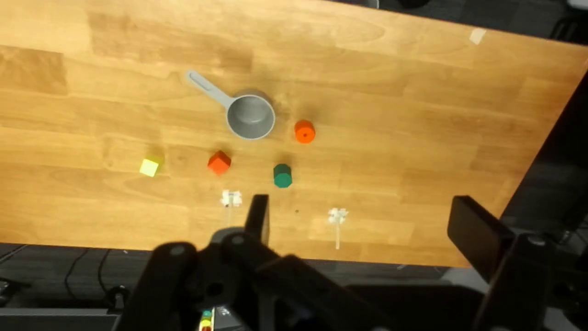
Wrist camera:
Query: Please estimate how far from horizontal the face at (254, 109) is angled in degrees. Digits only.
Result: 2
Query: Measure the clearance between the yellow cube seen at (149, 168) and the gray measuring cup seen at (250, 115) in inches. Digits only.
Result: 6.6
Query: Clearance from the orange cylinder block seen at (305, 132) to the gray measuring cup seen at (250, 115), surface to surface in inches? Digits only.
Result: 1.6
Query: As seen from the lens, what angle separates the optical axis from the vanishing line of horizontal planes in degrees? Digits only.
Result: 59
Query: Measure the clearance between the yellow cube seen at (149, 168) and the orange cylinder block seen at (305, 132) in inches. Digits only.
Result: 10.8
